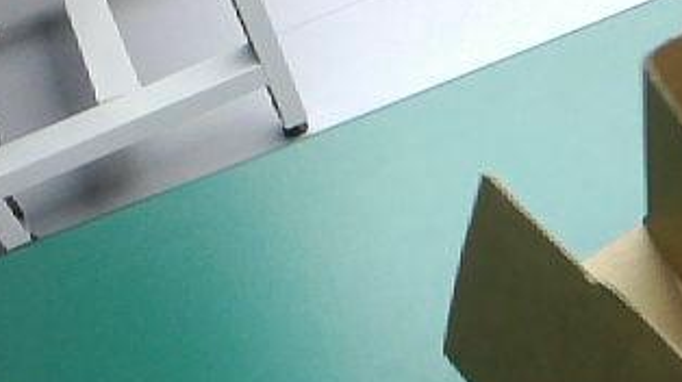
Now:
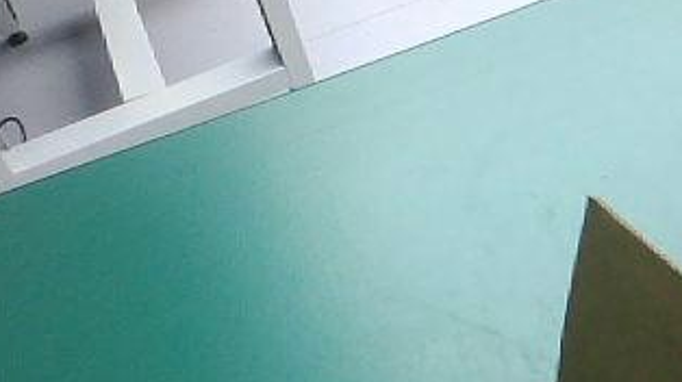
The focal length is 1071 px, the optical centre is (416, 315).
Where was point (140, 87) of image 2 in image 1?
[114, 88]
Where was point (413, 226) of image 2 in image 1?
[410, 297]
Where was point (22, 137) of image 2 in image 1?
out of view
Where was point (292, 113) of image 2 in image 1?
[282, 172]
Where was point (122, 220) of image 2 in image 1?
[117, 289]
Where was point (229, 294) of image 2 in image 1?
[229, 371]
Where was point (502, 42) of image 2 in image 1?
[490, 94]
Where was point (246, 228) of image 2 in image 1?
[242, 299]
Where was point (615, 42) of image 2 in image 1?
[603, 95]
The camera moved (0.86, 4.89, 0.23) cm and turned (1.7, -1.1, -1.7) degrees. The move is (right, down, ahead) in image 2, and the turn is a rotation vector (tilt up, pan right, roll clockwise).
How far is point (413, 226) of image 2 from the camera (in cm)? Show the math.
Match in image 1: (410, 297)
Lens distortion: small
With the camera's turn undone = (410, 297) rotated by (-1.7, 1.1, 1.7) degrees = (431, 329)
Parallax in y = 329 - 226 = 103 px
Pixels from centre = 329 - 315 = 14 px
Depth = (focal length * move down - pixels from centre * move ahead) / parallax = (1071 * 4.89 - 14 * 0.23) / 103 = (5237.19 - 3.22) / 103 = 5233.97 / 103 = 50.8 cm
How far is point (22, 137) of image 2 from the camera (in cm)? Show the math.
Match in image 1: out of view, so can't triangulate
Depth ≈ 225.4 cm
